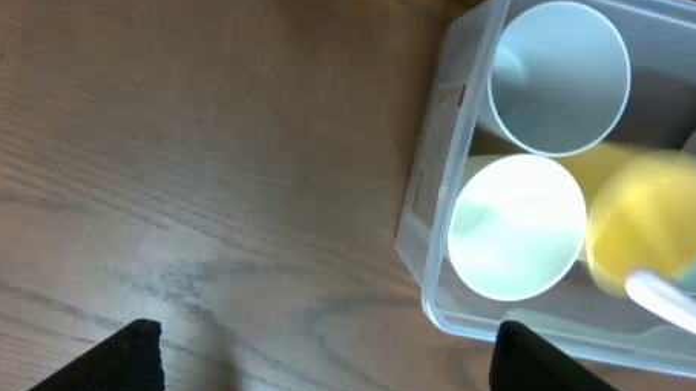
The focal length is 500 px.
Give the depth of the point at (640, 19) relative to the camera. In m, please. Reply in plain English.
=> The camera is separated from the point at (640, 19) by 0.264 meters.
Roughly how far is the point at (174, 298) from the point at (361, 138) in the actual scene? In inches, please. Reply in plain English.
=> Measured point to point, the point at (174, 298) and the point at (361, 138) are 6.4 inches apart.
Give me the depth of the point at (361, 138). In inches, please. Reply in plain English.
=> The estimated depth of the point at (361, 138) from the camera is 13.0 inches.
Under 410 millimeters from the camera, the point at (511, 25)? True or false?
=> True.
